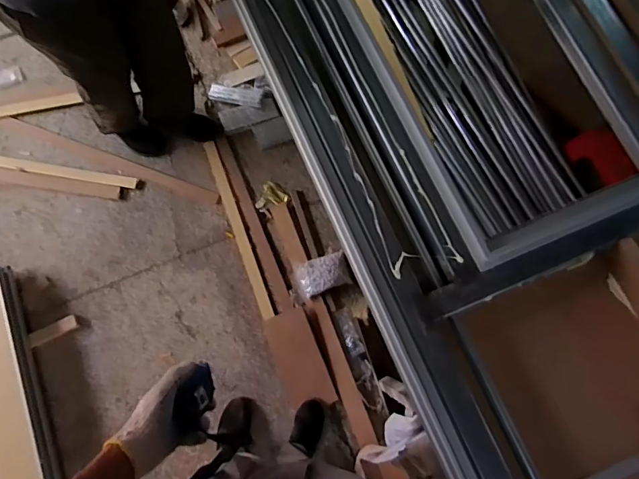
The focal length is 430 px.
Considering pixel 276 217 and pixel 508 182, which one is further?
pixel 276 217

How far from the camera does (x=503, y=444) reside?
1.936 feet

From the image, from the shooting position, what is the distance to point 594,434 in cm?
61.5

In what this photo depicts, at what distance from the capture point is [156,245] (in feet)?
5.315

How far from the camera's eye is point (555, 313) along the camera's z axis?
27.05 inches

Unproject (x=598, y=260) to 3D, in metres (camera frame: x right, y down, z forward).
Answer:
(0.440, 0.032, 0.686)

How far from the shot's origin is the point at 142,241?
162.5 cm

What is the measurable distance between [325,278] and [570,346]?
0.948 metres

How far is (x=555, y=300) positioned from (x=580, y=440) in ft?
0.667

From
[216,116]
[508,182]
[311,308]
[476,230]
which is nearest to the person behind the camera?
[476,230]

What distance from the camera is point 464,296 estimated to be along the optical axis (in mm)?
611

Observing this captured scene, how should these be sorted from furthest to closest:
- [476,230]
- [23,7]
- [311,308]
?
1. [311,308]
2. [23,7]
3. [476,230]

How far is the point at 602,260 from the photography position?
26.87 inches

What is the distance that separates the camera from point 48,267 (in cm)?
159.2

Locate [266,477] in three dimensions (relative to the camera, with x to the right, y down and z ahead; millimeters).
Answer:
(-72, 325, 593)

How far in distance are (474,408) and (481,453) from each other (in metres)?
0.055

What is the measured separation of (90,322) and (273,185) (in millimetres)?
819

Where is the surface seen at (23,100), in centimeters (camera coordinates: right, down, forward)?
(-119.5, -56.2, 175.3)

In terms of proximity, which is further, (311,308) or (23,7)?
(311,308)

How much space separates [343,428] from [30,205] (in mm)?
1423

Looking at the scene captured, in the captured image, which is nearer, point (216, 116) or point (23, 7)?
point (23, 7)

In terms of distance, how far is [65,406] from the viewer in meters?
1.509

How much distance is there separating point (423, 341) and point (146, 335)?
120.5cm
